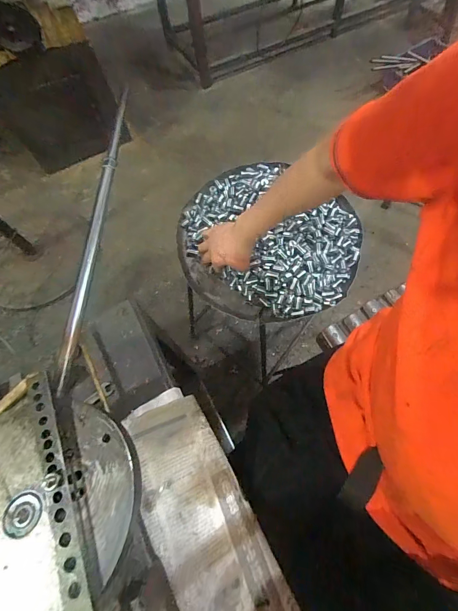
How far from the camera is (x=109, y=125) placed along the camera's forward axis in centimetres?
162.9

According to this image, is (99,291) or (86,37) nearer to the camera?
(99,291)

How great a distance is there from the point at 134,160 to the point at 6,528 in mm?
1593

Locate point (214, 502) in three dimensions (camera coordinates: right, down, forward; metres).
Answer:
(-0.014, 0.237, 0.444)

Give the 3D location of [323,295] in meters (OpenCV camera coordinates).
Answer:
(0.185, -0.021, 0.616)

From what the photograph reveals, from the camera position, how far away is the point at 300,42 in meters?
1.880

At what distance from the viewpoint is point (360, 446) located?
1.348 feet

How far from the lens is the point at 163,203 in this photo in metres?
1.573

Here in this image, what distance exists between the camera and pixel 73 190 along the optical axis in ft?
5.282

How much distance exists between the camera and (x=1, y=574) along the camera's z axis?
328 millimetres

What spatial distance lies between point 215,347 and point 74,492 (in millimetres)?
912

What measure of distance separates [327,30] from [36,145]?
192.7cm

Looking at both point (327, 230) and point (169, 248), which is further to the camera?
point (169, 248)

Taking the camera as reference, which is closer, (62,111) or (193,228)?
(193,228)

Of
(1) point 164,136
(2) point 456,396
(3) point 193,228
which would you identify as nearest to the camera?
(2) point 456,396

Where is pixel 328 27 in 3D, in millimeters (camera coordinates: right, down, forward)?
(662, -1876, 1895)

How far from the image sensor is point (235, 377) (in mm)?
1213

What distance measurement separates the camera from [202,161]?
1775mm

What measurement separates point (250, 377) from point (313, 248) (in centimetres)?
69.1

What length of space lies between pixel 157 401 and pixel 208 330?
0.777 m

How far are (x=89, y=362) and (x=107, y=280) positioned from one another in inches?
30.55

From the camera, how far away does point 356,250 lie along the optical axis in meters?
0.645

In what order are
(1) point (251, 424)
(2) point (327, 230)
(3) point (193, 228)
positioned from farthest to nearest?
1. (3) point (193, 228)
2. (2) point (327, 230)
3. (1) point (251, 424)
